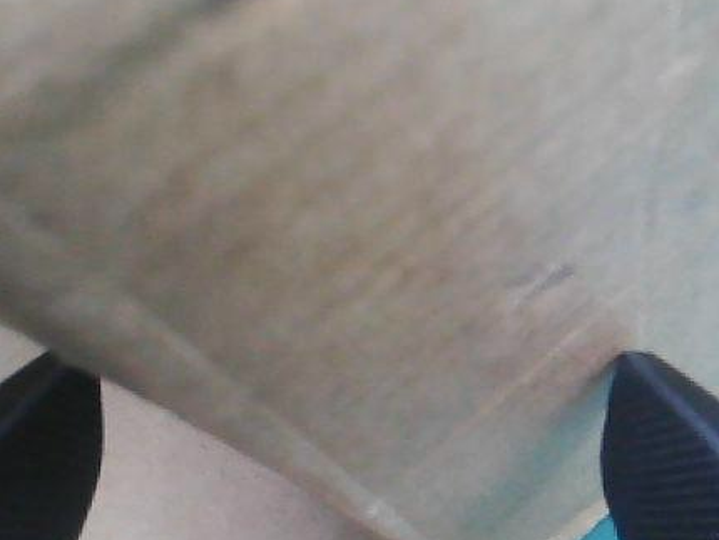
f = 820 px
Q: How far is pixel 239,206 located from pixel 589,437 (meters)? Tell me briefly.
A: Straight-line distance, pixel 239,206 to pixel 589,437: 0.100 metres.
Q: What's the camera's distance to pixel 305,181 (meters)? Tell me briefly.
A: The camera's distance to pixel 305,181 comes out to 0.067 metres.
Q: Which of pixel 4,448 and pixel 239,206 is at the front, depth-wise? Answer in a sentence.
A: Weighing pixel 4,448 against pixel 239,206 for camera distance, the nearer is pixel 239,206.
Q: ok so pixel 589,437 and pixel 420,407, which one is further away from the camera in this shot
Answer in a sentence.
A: Measured from the camera, the farther of pixel 589,437 and pixel 420,407 is pixel 589,437.
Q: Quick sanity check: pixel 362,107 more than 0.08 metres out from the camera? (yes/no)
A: no
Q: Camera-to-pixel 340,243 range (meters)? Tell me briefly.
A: The distance from the camera to pixel 340,243 is 0.074 metres.
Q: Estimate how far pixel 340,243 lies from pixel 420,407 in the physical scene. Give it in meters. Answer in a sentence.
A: In the real scene, pixel 420,407 and pixel 340,243 are separated by 0.037 metres, point to point.
